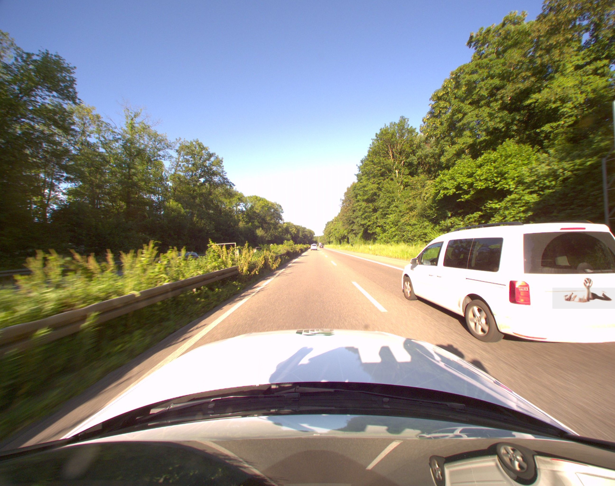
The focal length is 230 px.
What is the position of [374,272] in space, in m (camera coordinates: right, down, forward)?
(3.48, 1.70, 12.78)

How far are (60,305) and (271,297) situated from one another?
14.4 feet

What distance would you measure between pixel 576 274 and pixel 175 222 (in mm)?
36458

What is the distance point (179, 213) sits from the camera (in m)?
33.1

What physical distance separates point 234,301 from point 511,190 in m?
17.0

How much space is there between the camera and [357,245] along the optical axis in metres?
57.5

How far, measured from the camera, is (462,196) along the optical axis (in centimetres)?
1890

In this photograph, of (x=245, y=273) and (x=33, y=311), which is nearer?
(x=33, y=311)

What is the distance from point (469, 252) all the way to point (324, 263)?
16275mm

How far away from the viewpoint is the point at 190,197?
4609cm

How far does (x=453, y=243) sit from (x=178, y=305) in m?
5.93

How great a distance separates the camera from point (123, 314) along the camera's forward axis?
3.66 meters

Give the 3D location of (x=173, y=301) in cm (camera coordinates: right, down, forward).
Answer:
(-320, 136, 533)

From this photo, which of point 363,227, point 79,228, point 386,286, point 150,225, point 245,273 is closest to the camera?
point 386,286

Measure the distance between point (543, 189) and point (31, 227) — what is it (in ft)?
110

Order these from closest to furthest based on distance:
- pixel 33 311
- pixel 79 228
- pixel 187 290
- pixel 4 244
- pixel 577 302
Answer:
pixel 577 302
pixel 33 311
pixel 187 290
pixel 4 244
pixel 79 228

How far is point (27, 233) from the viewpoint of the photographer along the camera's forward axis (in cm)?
1671

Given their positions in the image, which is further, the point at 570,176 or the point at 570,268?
the point at 570,176

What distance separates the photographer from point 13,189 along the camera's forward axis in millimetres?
16192

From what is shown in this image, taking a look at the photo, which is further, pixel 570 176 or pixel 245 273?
pixel 570 176

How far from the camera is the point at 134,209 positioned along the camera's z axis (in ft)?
116

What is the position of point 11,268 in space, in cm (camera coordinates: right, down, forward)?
(-1940, 169, 1488)

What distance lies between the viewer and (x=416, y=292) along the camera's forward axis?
580 cm
